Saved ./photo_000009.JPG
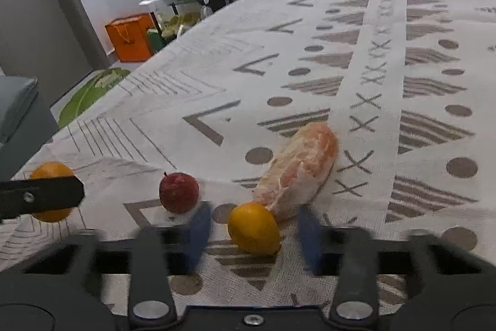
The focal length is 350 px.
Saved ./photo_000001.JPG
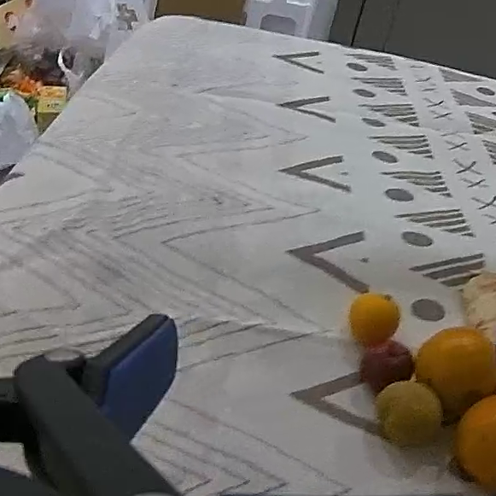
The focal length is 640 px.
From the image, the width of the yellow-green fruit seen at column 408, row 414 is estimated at 2.7 centimetres.
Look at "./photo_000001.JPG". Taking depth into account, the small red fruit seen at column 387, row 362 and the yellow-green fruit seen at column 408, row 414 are 2.9 centimetres apart.
